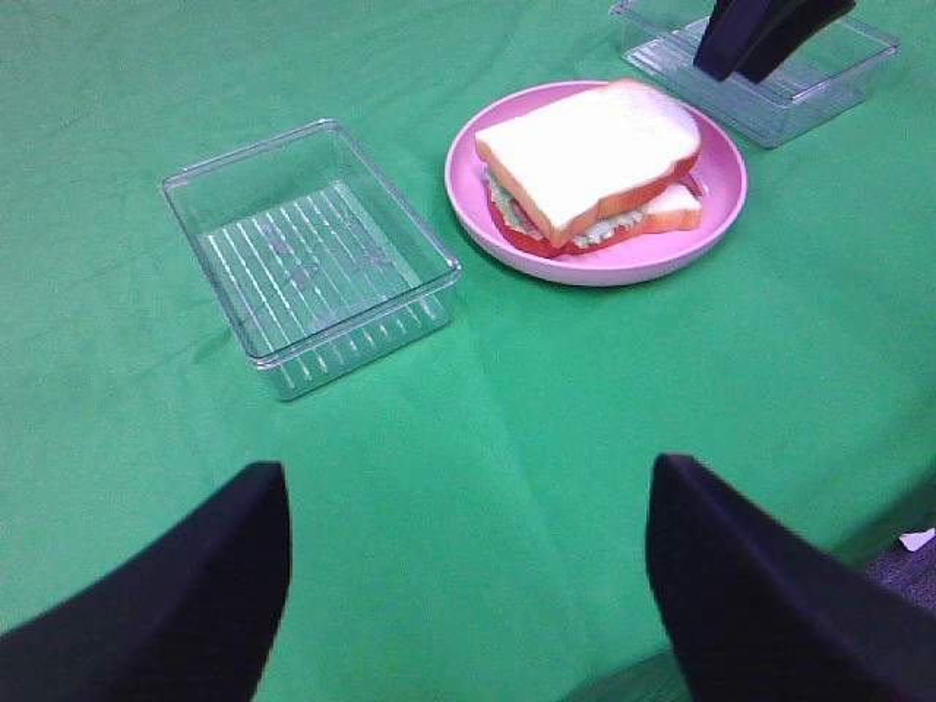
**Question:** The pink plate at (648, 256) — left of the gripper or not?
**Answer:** nope

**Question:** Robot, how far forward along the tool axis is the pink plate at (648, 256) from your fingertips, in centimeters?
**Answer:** approx. 36.8cm

